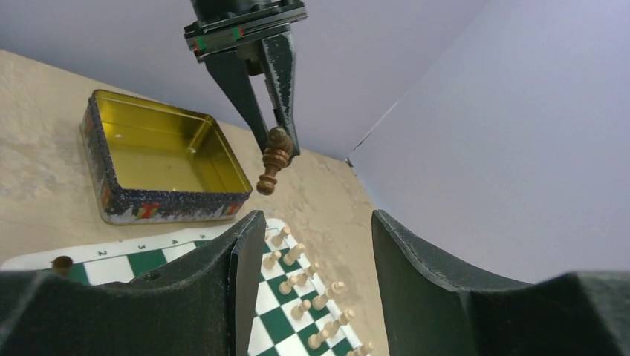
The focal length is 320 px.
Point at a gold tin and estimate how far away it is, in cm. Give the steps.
Position in the image: (167, 172)
Edge pixels: (88, 158), (232, 151)
Size in the image = √((232 − 88)² + (158 − 151)²) = 144 px
True size ≈ 17.8 cm
Depth = focal length × true size / size in the image = 320 × 17.8 / 144 = 39.6 cm
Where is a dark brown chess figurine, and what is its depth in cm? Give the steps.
Position in the image: (278, 151)
Edge pixels: (266, 194), (284, 130)
Size in the image = √((284 − 266)² + (194 − 130)²) = 66 px
True size ≈ 4.1 cm
Depth = focal length × true size / size in the image = 320 × 4.1 / 66 = 19.9 cm
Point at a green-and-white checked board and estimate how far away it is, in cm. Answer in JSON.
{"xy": [112, 261], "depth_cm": 31.3}
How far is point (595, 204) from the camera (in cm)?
52.4
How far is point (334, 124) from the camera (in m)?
0.81
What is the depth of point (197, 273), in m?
0.07
